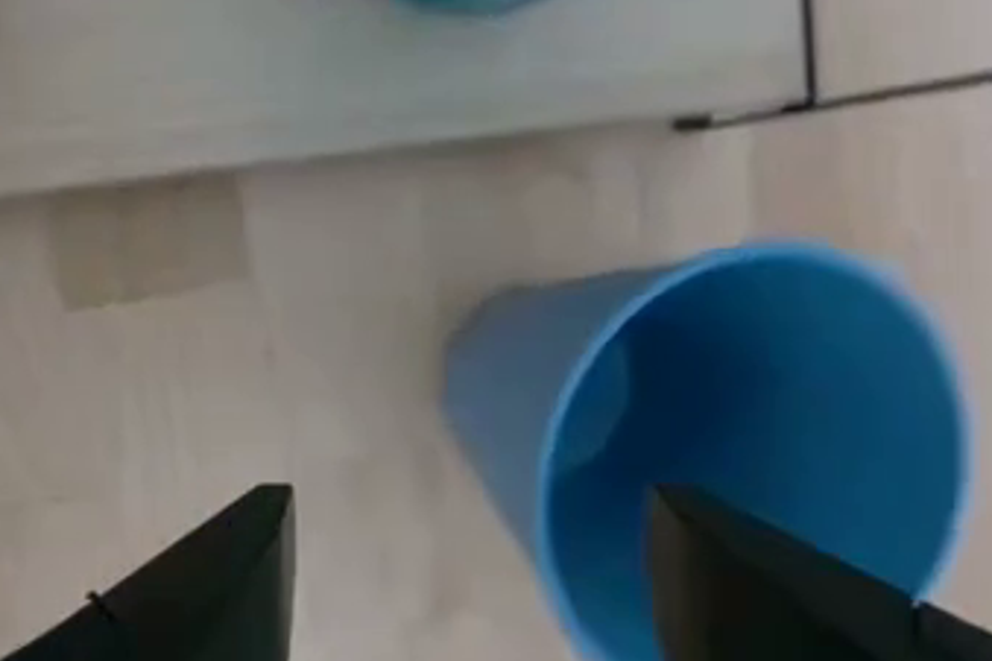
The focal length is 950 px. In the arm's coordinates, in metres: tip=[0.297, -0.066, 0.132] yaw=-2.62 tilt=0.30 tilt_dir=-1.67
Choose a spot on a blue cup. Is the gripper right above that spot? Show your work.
Blue cup: pixel (756, 460)
Where the gripper would land: (319, 368)
Error right in the image ≈ 0.090 m
Error up in the image ≈ -0.015 m
Image right, in the arm's axes = (cos(yaw), sin(yaw)) = (cos(-2.62), sin(-2.62)) = (-0.867, -0.498)
Image up, in the arm's axes = (-sin(yaw), cos(yaw)) = (0.498, -0.867)
Move = error right * image right + error up * image up = 0.090 * (-0.867, -0.498) + (-0.015) * (0.498, -0.867) = (-0.086, -0.032) m
Goal = tip + move = (0.297, -0.066) + (-0.086, -0.032) = (0.211, -0.098) m
Distance to move = sqrt((-0.086)^2 + (-0.032)^2) = 0.092 m
Lined up (within 0.02 m)? 0.092 >= 0.02, so no
